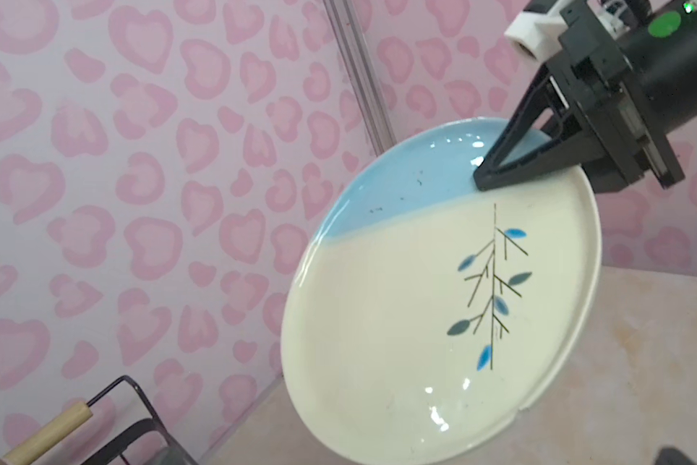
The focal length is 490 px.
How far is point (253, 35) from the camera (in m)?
0.690
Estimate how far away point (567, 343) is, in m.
0.216
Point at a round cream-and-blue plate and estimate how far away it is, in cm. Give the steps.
Pixel: (443, 286)
Edges: (341, 454), (509, 186)
Size in the image = √((509 - 341)² + (454 - 186)²) = 316 px
Actual size ≈ 16.7 cm
Distance = focal length · actual size / size in the image = 490 · 16.7 / 316 = 25.9 cm
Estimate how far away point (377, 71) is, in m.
0.831
